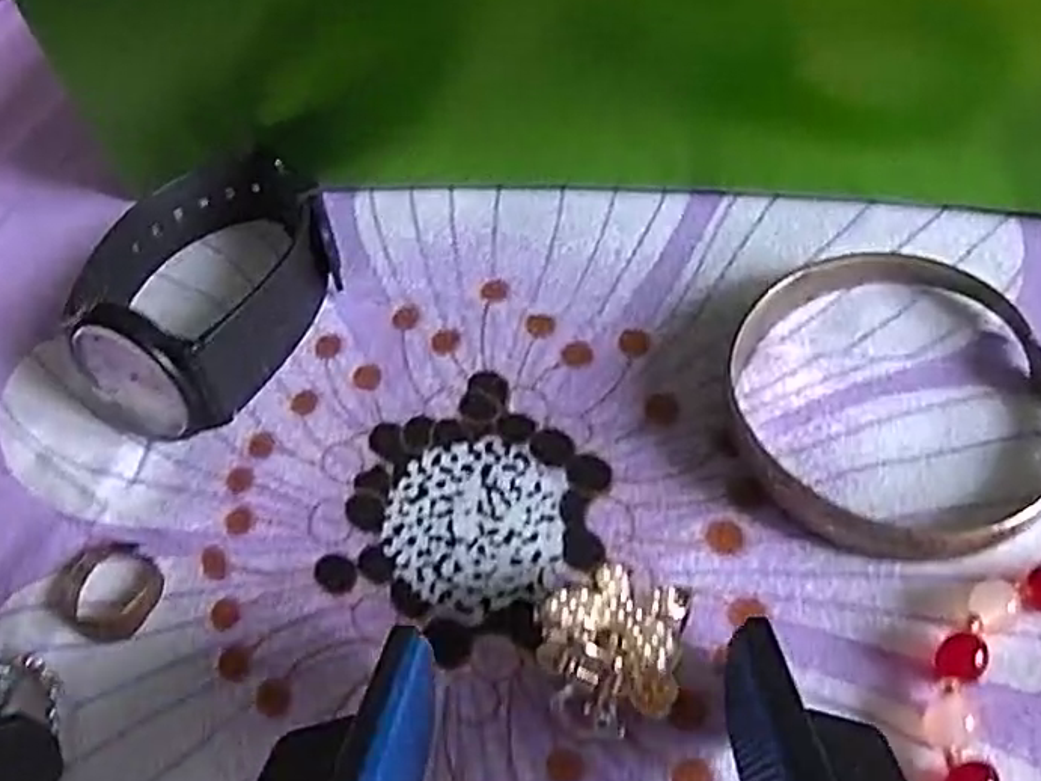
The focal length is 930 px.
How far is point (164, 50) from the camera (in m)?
0.185
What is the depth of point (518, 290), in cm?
18.3
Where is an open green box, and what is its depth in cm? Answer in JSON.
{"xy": [692, 33], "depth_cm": 15.7}
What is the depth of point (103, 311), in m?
0.155
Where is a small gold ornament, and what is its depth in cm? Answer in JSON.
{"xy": [612, 640], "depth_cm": 12.7}
